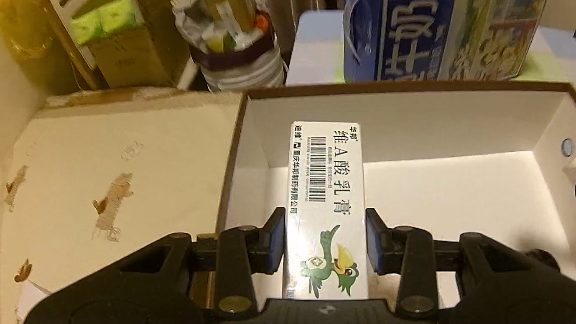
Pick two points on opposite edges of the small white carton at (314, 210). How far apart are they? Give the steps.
Real span ~ 3.6 cm
Edge pixels: (286, 210), (364, 211)
Apparent span = sqrt((364 - 286)**2 + (211 - 210)**2) = 78 px
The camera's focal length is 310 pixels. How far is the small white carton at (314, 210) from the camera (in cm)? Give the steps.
Distance from the camera = focal length * real span / apparent span = 310 * 3.6 / 78 = 14.3 cm
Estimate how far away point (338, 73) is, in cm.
45.2
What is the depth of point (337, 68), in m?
0.460
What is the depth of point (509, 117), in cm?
29.2
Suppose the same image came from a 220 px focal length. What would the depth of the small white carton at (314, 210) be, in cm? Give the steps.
Distance from the camera = focal length * real span / apparent span = 220 * 3.6 / 78 = 10.2 cm
